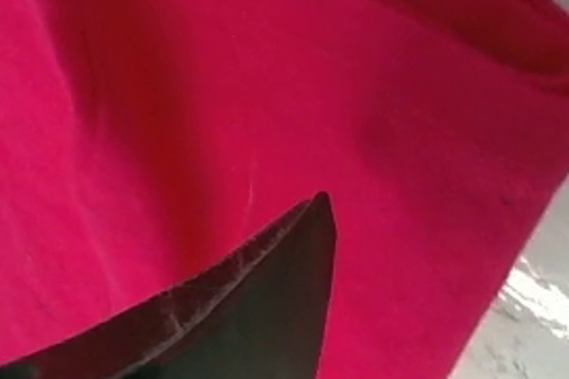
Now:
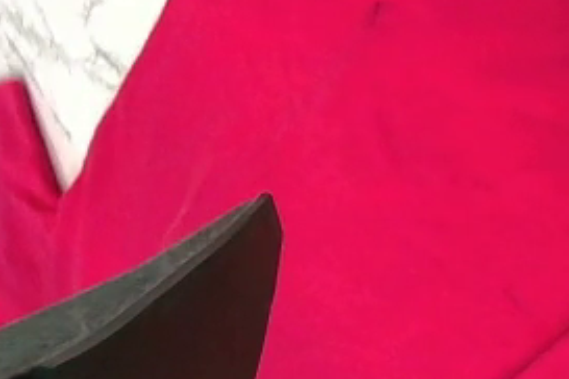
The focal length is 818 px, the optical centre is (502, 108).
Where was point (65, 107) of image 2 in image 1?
out of view
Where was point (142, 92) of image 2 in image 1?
out of view
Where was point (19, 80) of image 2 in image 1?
out of view
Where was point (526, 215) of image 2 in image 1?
out of view
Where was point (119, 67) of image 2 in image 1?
out of view
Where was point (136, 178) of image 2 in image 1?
out of view
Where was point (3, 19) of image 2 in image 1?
out of view
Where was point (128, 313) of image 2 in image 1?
on the gripper
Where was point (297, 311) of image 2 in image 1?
out of view
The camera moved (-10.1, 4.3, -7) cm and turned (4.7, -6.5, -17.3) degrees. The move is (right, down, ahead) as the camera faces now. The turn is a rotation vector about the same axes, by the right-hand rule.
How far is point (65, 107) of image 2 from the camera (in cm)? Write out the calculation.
Match in image 1: out of view, so can't triangulate
Depth ≈ 49.4 cm
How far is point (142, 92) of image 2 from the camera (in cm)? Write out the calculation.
Match in image 1: out of view, so can't triangulate
Depth ≈ 43.7 cm
